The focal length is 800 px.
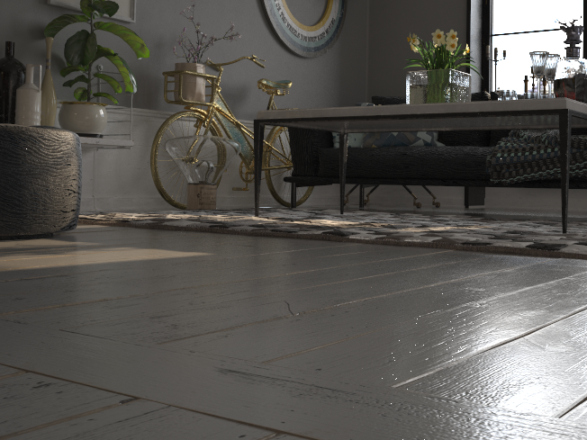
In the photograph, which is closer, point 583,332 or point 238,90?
point 583,332

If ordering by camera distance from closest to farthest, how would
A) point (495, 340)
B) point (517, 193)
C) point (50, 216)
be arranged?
point (495, 340)
point (50, 216)
point (517, 193)

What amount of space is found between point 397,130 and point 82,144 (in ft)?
5.32

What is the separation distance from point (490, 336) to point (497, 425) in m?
0.37

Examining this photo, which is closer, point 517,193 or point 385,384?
point 385,384

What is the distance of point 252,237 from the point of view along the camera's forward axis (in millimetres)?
2670

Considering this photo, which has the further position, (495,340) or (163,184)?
(163,184)

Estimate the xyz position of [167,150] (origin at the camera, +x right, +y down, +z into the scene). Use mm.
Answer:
(-702, -391, 4507)

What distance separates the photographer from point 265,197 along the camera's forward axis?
5.69 m

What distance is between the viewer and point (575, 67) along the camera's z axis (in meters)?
3.23

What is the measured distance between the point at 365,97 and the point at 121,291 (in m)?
5.53

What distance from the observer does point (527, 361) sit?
875 mm

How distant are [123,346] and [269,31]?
4947mm

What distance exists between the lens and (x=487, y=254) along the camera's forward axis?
7.22 ft

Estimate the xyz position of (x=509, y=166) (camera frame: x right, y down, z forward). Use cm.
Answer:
(113, -28, 412)

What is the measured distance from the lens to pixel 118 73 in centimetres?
440

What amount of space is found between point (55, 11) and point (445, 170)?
2.28 m

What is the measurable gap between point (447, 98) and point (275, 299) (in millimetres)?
2229

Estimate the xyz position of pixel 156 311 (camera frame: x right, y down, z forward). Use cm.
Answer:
(-20, 13, 120)

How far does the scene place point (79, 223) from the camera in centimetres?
338

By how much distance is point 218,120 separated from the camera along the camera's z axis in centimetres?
499

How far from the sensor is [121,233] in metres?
2.79

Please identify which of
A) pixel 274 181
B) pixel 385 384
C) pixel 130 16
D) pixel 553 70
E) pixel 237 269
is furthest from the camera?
pixel 274 181
